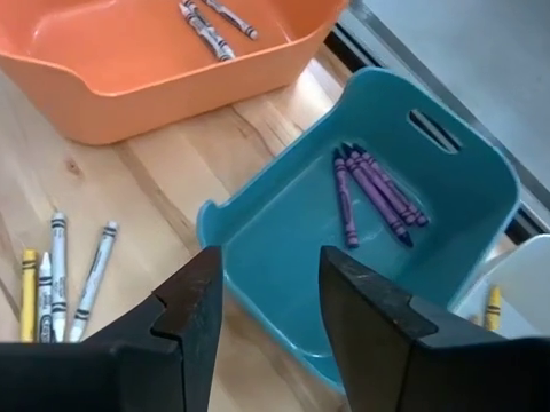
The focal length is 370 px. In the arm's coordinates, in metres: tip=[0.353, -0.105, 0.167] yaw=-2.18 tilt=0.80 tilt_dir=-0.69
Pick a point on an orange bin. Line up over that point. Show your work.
Orange bin: at (109, 61)
Where the gripper would land: (237, 331)
Error right in the picture ~ -0.121 m
Error up in the picture ~ 0.229 m
Picture right, in the arm's axes = (cos(yaw), sin(yaw)) = (cos(-2.18), sin(-2.18)) = (-0.572, -0.820)
Picture up, in the arm's axes = (-sin(yaw), cos(yaw)) = (0.820, -0.572)
Move = error right * picture right + error up * picture up = -0.121 * (-0.572, -0.820) + 0.229 * (0.820, -0.572) = (0.257, -0.032) m
Goal = tip + move = (0.353, -0.105) + (0.257, -0.032) = (0.610, -0.137) m
Length of the move = sqrt(0.257**2 + (-0.032)**2) = 0.259 m
Lined up to begin with (within 0.02 m)? 0.259 >= 0.02, so no
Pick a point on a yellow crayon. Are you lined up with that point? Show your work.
Yellow crayon: at (30, 253)
Where the gripper would land: (237, 331)
Error right in the picture ~ -0.148 m
Error up in the picture ~ 0.048 m
Picture right, in the arm's axes = (cos(yaw), sin(yaw)) = (cos(-2.18), sin(-2.18)) = (-0.572, -0.820)
Picture up, in the arm's axes = (-sin(yaw), cos(yaw)) = (0.820, -0.572)
Move = error right * picture right + error up * picture up = -0.148 * (-0.572, -0.820) + 0.048 * (0.820, -0.572) = (0.124, 0.094) m
Goal = tip + move = (0.353, -0.105) + (0.124, 0.094) = (0.477, -0.011) m
Length of the move = sqrt(0.124**2 + 0.094**2) = 0.156 m
Lined up (within 0.02 m)? 0.156 >= 0.02, so no
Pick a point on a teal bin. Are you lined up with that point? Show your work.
Teal bin: at (276, 222)
Where the gripper would land: (237, 331)
Error right in the picture ~ 0.030 m
Error up in the picture ~ 0.083 m
Picture right, in the arm's axes = (cos(yaw), sin(yaw)) = (cos(-2.18), sin(-2.18)) = (-0.572, -0.820)
Picture up, in the arm's axes = (-sin(yaw), cos(yaw)) = (0.820, -0.572)
Move = error right * picture right + error up * picture up = 0.030 * (-0.572, -0.820) + 0.083 * (0.820, -0.572) = (0.051, -0.072) m
Goal = tip + move = (0.353, -0.105) + (0.051, -0.072) = (0.404, -0.177) m
Length of the move = sqrt(0.051**2 + (-0.072)**2) = 0.088 m
Lined up (within 0.02 m)? 0.088 >= 0.02, so no
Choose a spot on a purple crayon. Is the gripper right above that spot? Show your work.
Purple crayon: at (371, 190)
Where the gripper would land: (237, 331)
Error right in the picture ~ 0.112 m
Error up in the picture ~ 0.115 m
Picture right, in the arm's axes = (cos(yaw), sin(yaw)) = (cos(-2.18), sin(-2.18)) = (-0.572, -0.820)
Picture up, in the arm's axes = (-sin(yaw), cos(yaw)) = (0.820, -0.572)
Move = error right * picture right + error up * picture up = 0.112 * (-0.572, -0.820) + 0.115 * (0.820, -0.572) = (0.030, -0.158) m
Goal = tip + move = (0.353, -0.105) + (0.030, -0.158) = (0.383, -0.263) m
Length of the move = sqrt(0.030**2 + (-0.158)**2) = 0.161 m
Lined up (within 0.02 m)? 0.161 >= 0.02, so no
